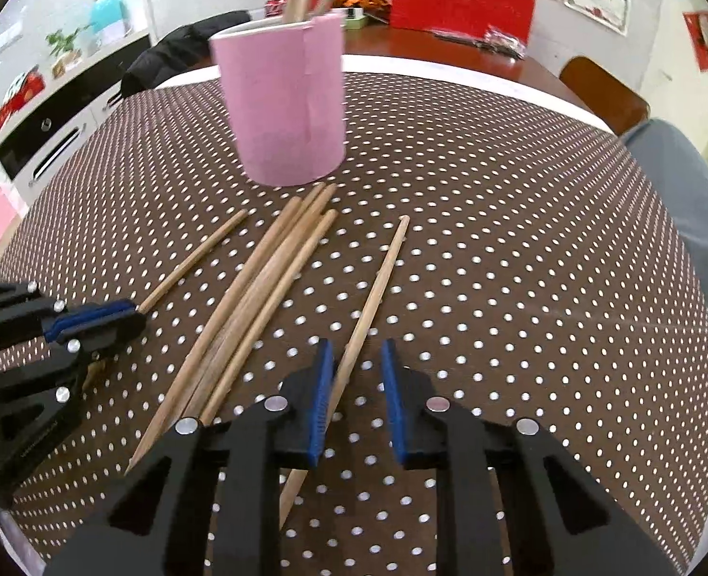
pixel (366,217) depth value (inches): 6.8
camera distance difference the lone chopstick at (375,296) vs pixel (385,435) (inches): 1.2
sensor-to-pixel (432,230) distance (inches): 6.6
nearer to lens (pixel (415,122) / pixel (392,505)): pixel (392,505)
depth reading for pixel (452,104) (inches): 10.3
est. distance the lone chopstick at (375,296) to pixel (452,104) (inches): 9.9
